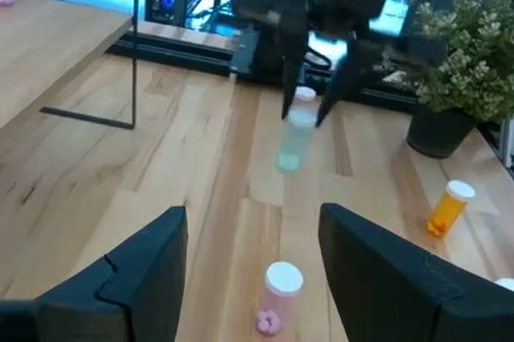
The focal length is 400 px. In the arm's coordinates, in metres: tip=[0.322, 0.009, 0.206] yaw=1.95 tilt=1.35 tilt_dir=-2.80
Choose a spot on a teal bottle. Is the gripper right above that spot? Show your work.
Teal bottle: pixel (298, 137)
Spot straight below the gripper: below the picture
Error right in the picture ≈ 0.092 m
Error up in the picture ≈ 0.271 m
Picture right, in the arm's axes = (cos(yaw), sin(yaw)) = (cos(1.95), sin(1.95)) = (-0.370, 0.929)
Picture up, in the arm's axes = (-sin(yaw), cos(yaw)) = (-0.929, -0.370)
Move = error right × picture right + error up × picture up = 0.092 × (-0.370, 0.929) + 0.271 × (-0.929, -0.370) = (-0.286, -0.015) m
Target = tip + move = (0.322, 0.009) + (-0.286, -0.015) = (0.036, -0.006) m
Distance to move = √((-0.286)² + (-0.015)²) = 0.286 m
Lined up (within 0.02 m)? 0.286 ≥ 0.02, so no
